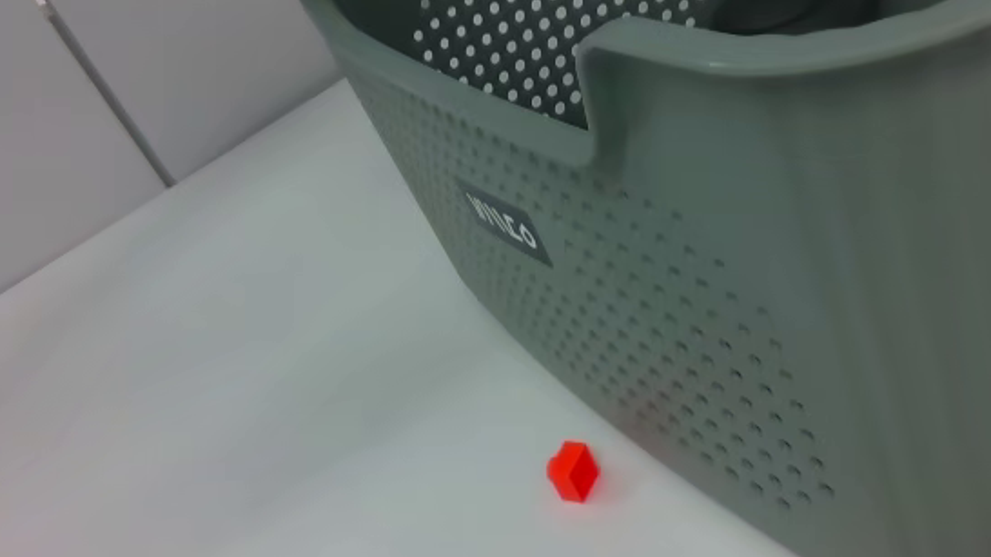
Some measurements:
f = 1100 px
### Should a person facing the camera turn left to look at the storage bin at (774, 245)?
yes

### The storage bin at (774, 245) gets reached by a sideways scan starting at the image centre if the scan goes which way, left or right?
right

